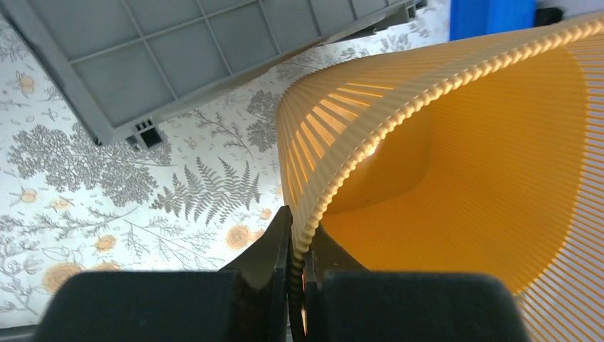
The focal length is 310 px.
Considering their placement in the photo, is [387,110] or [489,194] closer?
[387,110]

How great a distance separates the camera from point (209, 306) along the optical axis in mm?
31

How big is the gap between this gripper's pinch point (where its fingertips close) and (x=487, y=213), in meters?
0.144

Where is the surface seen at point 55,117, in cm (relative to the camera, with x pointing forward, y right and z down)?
(32.3, -26.6, -6.0)

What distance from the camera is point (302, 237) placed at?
94mm

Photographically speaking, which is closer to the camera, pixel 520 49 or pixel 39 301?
pixel 520 49

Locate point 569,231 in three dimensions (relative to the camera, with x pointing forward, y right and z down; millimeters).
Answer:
(178, 157, 34)

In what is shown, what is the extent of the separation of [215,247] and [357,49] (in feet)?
1.336

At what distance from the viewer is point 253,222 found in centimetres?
48.6

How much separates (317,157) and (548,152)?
16.3 centimetres

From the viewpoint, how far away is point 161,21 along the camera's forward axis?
22.2 centimetres

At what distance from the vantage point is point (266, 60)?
0.269m

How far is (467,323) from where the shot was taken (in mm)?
30

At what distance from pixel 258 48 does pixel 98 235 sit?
297 mm

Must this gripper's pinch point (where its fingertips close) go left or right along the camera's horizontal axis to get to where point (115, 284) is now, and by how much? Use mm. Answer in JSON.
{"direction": "left", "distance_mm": 18}

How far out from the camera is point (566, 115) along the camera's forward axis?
0.167 metres

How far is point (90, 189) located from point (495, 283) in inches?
16.52

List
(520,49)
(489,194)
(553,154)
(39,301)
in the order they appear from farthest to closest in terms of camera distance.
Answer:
(39,301) → (489,194) → (553,154) → (520,49)

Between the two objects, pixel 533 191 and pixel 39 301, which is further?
pixel 39 301

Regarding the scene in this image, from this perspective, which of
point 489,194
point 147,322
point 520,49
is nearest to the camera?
point 147,322

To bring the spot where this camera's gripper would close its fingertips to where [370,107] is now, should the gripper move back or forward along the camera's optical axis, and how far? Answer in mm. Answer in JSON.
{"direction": "back", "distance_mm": 57}

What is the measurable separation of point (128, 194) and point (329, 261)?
37.0 centimetres

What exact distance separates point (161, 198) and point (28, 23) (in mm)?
250

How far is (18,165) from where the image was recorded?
0.315 meters

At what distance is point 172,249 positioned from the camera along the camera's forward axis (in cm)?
42.2

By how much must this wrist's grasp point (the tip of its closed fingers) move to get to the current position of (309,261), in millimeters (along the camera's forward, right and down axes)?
(-65, 4, 5)

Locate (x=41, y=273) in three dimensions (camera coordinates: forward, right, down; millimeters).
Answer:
(344, -298, 112)
